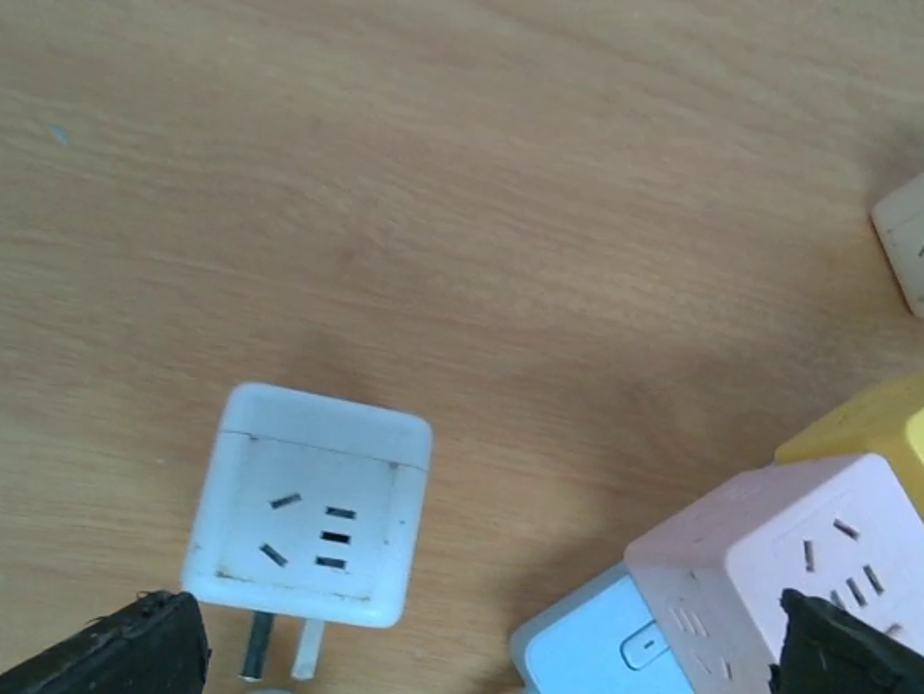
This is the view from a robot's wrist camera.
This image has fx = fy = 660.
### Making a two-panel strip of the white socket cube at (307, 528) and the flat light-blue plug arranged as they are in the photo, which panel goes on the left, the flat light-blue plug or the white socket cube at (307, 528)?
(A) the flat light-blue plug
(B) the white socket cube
B

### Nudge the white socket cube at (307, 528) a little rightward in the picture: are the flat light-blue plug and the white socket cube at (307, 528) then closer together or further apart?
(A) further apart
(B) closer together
B

